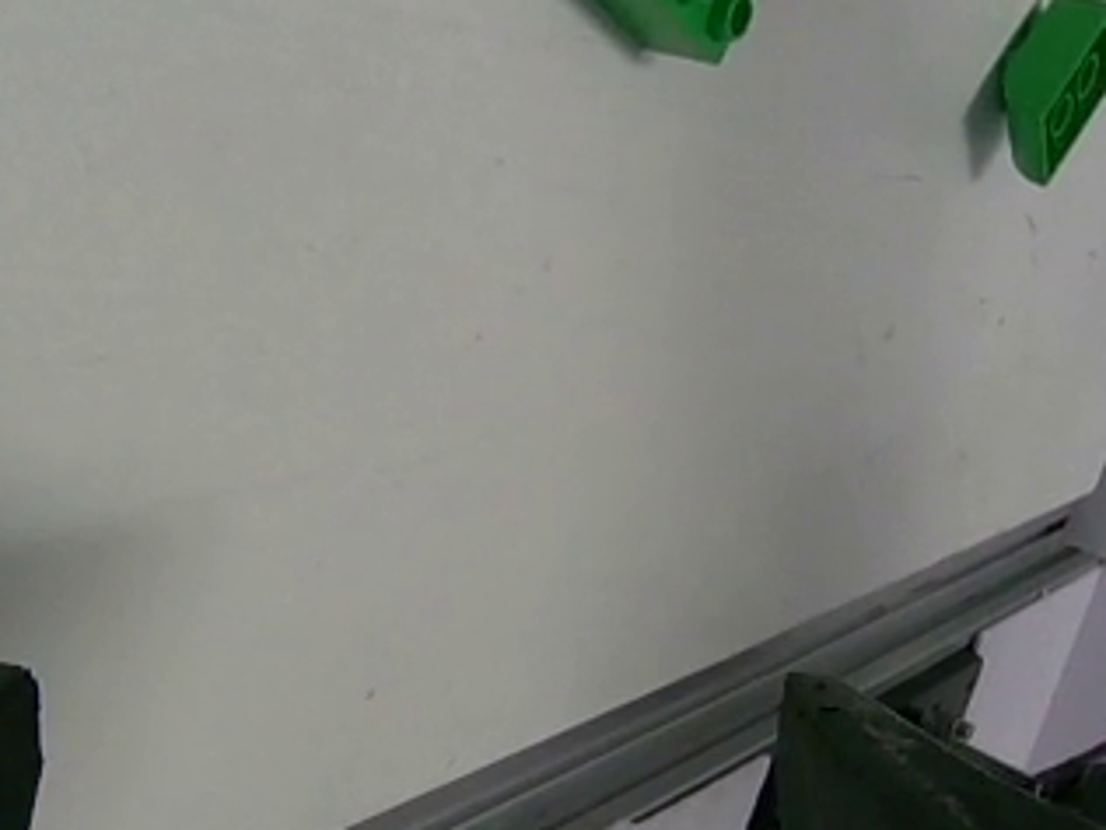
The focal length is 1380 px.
| the green brick at (1062,57) physical width (inches) | 2 |
